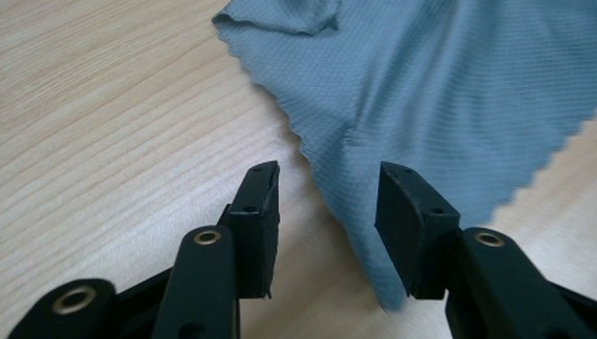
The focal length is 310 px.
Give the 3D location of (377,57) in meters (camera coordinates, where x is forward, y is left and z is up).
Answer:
(0.163, -0.042, 0.059)

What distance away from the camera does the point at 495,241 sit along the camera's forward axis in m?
0.067

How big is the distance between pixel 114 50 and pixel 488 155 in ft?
0.638

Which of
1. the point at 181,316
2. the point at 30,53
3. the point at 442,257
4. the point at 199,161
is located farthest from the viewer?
the point at 30,53

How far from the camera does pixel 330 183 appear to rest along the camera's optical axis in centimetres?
11.8

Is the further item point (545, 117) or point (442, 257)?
point (545, 117)

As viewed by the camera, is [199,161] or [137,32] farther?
[137,32]

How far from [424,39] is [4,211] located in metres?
0.213

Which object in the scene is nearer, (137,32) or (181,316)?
(181,316)

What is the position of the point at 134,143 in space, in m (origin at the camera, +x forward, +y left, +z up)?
(0.140, 0.075, 0.012)

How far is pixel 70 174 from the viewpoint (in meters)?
0.133

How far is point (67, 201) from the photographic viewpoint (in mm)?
128

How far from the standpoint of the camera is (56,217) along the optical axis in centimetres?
12.5

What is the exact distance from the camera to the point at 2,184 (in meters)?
0.131

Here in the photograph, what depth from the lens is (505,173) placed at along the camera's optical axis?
13.5 cm

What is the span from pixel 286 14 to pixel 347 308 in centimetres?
15.4

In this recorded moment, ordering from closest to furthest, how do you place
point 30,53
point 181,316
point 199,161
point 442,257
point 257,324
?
point 181,316
point 442,257
point 257,324
point 199,161
point 30,53

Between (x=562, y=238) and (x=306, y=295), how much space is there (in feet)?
0.347

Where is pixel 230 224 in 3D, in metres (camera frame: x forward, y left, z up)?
(0.073, 0.016, -0.013)

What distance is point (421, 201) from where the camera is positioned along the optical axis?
7.6 cm

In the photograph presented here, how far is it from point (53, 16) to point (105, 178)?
0.114 m

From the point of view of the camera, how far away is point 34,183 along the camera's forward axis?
0.131 metres

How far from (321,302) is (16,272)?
0.116m
